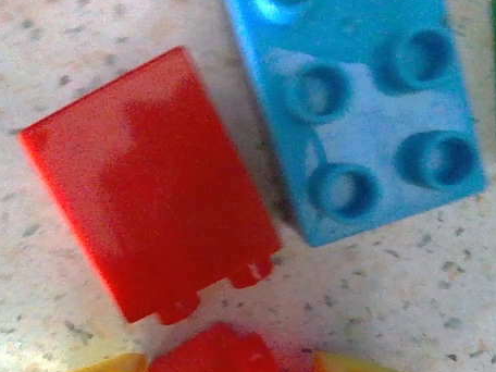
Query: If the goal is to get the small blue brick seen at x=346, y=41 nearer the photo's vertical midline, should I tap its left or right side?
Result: right
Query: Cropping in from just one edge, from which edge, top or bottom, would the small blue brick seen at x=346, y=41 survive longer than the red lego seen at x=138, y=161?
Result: bottom
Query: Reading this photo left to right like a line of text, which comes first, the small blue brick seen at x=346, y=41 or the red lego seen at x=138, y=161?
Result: the red lego
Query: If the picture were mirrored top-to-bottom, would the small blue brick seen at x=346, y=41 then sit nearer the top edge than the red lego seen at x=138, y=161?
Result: no
